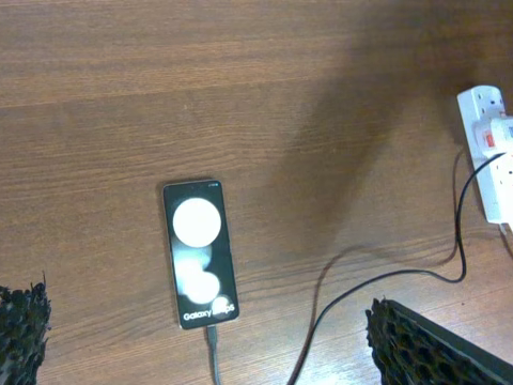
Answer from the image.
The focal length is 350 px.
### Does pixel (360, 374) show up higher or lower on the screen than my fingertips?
Lower

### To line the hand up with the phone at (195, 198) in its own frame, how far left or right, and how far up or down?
Left 2.4 cm; down 11.2 cm

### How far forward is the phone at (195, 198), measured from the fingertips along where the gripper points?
About 29.2 cm

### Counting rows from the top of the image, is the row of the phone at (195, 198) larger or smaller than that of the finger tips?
Smaller

